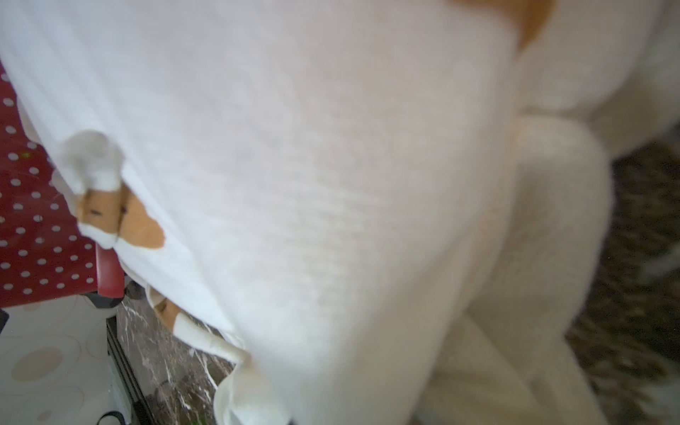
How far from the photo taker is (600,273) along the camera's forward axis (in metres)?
0.071

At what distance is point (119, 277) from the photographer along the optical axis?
31.5 centimetres

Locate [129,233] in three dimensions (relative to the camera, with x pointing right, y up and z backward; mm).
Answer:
(-87, -8, -99)

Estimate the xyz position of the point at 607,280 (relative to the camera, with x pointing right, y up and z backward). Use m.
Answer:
(0.078, -0.018, -0.068)

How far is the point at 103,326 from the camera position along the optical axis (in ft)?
1.635

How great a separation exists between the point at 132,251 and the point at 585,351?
0.556ft

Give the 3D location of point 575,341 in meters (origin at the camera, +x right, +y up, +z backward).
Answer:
(0.075, -0.038, -0.075)

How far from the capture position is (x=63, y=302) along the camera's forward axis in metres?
0.439

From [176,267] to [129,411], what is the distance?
0.501 meters

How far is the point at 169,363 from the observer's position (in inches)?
11.23

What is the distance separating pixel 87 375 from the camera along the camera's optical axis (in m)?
0.494

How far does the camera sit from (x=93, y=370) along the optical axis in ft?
1.641

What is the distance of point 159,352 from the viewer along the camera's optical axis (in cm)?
30.4

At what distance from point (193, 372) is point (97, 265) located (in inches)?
7.51

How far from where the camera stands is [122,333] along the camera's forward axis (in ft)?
1.397
